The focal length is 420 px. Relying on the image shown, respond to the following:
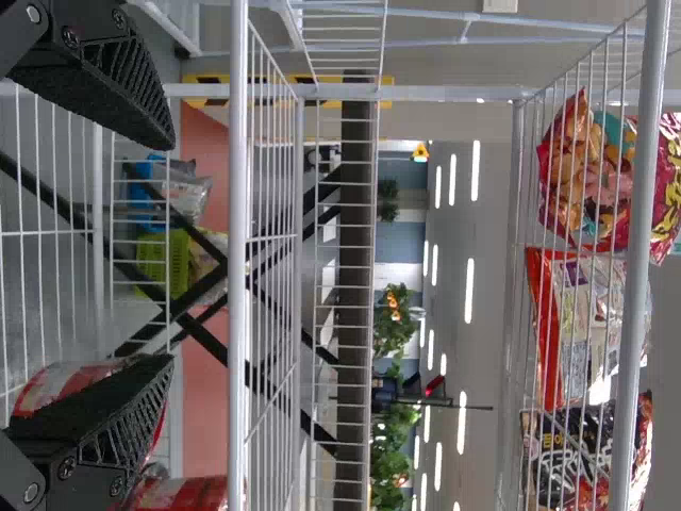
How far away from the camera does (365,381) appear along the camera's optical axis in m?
0.490

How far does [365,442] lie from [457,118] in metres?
1.506

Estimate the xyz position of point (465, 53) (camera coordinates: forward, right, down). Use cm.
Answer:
(146.6, 44.4, -69.8)

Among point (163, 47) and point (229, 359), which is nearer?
point (229, 359)

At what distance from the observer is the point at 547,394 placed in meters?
0.364

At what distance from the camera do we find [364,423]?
492 millimetres

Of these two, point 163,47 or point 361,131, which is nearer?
point 361,131

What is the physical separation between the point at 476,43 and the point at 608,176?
1316 millimetres

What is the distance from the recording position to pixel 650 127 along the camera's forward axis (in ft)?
0.739

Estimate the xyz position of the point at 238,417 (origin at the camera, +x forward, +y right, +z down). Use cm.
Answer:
(26.1, -6.3, 10.5)

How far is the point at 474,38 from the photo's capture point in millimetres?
1366

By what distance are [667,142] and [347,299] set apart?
344mm

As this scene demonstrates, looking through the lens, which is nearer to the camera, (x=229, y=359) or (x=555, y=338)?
(x=229, y=359)

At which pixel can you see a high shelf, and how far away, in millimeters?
(637,257), 229 millimeters

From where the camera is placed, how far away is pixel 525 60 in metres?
1.448

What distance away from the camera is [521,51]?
1.447 meters

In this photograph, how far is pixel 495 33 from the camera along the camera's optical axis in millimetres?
1449

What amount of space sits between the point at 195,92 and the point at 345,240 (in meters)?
0.267
